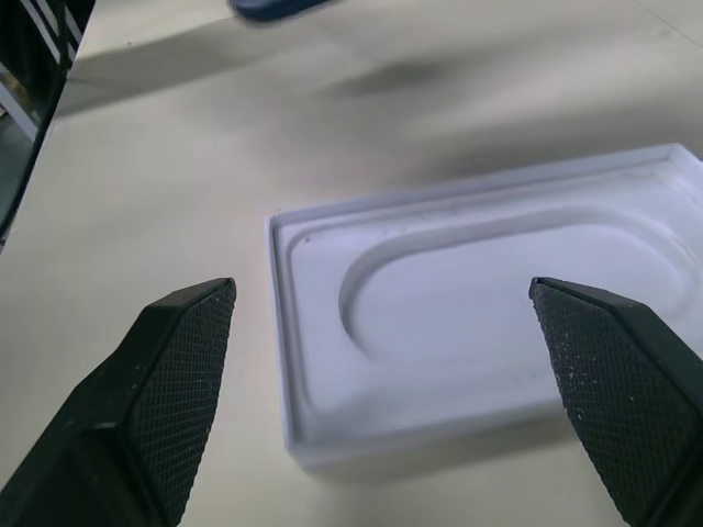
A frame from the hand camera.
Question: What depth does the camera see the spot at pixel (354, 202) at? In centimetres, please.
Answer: ~19.6 centimeters.

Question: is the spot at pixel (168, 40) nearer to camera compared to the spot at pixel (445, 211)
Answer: No.

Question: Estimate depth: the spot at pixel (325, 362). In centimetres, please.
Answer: ~15.2 centimeters.

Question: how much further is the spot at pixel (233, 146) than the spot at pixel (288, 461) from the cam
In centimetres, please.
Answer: ~11.4 centimeters.

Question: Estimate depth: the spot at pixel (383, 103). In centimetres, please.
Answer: ~25.3 centimeters.

